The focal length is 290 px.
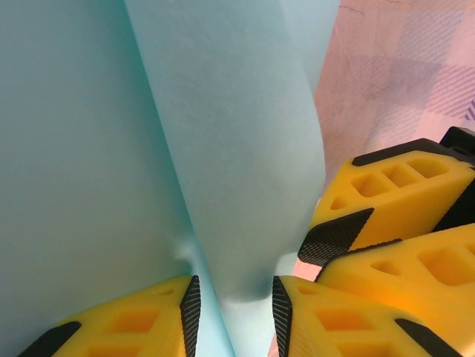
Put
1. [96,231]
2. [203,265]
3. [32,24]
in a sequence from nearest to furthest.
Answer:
1. [32,24]
2. [96,231]
3. [203,265]

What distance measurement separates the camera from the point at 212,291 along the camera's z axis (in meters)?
0.100

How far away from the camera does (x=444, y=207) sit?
10.1 centimetres

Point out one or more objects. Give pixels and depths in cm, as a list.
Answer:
- paper (238, 148): 7.2 cm

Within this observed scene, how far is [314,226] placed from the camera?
8.9cm

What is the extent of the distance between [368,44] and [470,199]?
0.072m

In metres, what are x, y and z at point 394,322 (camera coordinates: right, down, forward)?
(0.034, 0.030, 0.060)

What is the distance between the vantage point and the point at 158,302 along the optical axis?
70 mm

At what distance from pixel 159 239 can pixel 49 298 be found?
2.7cm

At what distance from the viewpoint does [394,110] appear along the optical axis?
0.184 m

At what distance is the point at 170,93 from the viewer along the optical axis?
0.060 metres

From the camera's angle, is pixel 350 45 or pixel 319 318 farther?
pixel 350 45

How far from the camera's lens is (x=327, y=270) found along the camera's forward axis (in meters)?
0.079

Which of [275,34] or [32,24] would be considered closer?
[32,24]

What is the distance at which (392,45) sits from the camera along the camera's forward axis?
141 mm

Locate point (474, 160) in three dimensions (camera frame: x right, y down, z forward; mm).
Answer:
(88, -7, 105)
